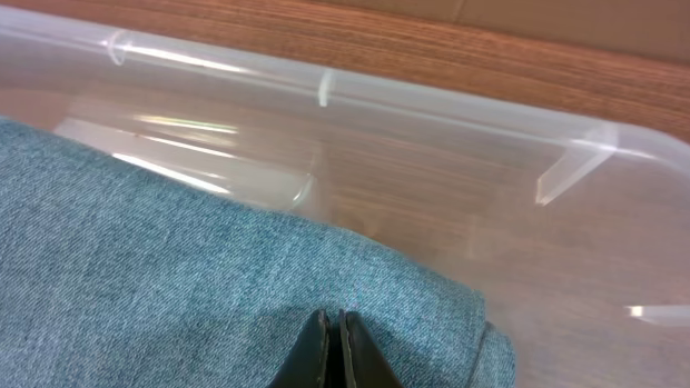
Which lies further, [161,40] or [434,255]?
[161,40]

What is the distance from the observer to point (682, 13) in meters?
0.21

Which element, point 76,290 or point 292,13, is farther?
point 292,13

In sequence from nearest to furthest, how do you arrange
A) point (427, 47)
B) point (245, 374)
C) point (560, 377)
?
point (245, 374) < point (560, 377) < point (427, 47)

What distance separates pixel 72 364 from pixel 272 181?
0.14 meters

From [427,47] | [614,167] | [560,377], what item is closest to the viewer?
[560,377]

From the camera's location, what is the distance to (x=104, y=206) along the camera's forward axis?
4.19 inches

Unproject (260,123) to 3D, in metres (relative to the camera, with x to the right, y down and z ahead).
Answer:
(-0.054, -0.045, 0.232)

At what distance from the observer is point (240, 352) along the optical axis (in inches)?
3.55

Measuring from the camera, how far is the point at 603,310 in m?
0.19

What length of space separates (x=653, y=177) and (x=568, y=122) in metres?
0.06

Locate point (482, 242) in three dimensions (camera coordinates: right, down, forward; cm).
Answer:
(7.7, 2.7, 20.2)

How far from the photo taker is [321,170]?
22.2 cm

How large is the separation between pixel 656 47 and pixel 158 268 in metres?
0.30

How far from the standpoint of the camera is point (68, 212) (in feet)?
0.35

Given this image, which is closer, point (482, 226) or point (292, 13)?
point (482, 226)

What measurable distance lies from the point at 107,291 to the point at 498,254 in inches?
7.14

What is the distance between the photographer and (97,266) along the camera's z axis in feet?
0.33

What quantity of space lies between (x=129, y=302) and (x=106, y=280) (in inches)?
0.40

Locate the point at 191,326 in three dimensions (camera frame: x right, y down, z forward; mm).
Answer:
(-40, 34, 93)

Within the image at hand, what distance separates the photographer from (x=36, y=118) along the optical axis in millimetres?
239

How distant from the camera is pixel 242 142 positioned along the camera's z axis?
0.757 ft

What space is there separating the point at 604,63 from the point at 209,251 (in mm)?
271
